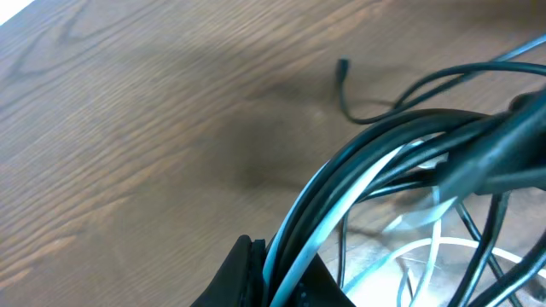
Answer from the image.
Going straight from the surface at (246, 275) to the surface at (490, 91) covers 0.299m.
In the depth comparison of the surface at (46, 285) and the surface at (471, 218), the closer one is the surface at (471, 218).
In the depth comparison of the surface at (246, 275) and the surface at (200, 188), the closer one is the surface at (246, 275).
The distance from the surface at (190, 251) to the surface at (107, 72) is 0.247m.
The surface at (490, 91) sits 0.260m from the camera.
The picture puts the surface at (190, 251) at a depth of 0.278m.
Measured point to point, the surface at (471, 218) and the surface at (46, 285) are 0.431m apart.
